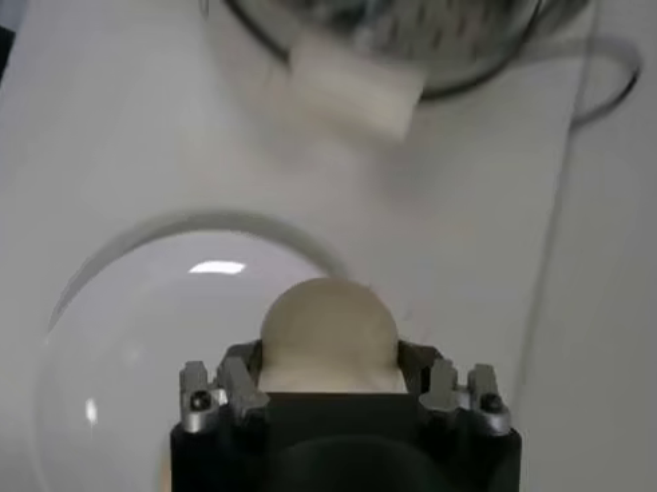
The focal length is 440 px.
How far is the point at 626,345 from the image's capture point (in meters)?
0.551

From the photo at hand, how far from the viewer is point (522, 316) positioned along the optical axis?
520 millimetres

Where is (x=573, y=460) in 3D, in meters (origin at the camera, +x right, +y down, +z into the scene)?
(0.292, 0.256, 0.531)

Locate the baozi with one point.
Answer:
(327,334)

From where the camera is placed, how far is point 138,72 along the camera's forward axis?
1.396ft

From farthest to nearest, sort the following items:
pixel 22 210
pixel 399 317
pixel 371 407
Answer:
pixel 399 317
pixel 22 210
pixel 371 407

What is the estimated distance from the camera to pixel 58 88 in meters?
0.408

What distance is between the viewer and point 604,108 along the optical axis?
553mm

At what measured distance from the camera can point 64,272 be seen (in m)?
0.406

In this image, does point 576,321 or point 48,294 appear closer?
point 48,294

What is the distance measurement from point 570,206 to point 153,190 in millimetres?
477

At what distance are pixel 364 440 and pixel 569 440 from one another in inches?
20.09

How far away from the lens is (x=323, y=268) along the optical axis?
18.37 inches

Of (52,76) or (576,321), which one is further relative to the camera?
(576,321)

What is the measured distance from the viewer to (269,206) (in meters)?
0.453

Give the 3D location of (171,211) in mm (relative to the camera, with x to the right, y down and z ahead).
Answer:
(-157, -34, 430)

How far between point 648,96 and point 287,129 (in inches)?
18.33

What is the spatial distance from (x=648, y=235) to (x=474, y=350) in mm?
275
